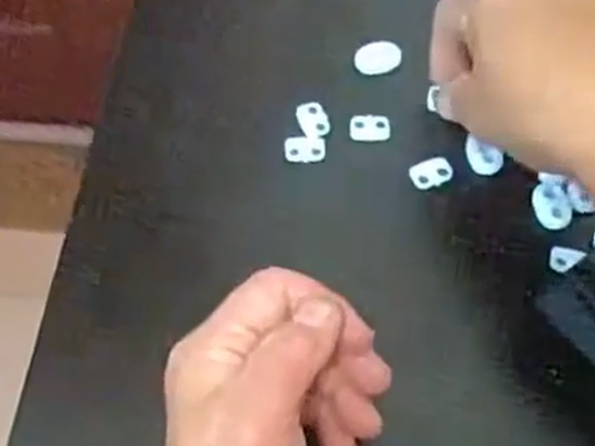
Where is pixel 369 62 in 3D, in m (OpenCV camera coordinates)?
(0.035, -0.078, 0.445)

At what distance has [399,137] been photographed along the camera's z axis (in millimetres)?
427

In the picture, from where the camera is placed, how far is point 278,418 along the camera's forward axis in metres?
0.28

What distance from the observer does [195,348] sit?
0.30 meters

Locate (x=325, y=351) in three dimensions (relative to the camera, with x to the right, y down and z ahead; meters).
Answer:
(0.009, 0.043, 0.296)

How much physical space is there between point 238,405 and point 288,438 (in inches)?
0.76

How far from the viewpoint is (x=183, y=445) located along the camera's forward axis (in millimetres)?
286

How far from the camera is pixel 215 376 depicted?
0.29 metres

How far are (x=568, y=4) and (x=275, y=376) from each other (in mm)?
185

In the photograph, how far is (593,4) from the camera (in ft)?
1.15

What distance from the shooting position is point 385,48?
17.58 inches

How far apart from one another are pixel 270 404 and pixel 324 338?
3.0 cm

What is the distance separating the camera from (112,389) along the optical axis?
1.291 feet

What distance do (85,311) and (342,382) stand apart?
5.06 inches

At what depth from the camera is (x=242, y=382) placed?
0.29 metres

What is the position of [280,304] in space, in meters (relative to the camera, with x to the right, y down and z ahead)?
(-0.006, 0.029, 0.312)
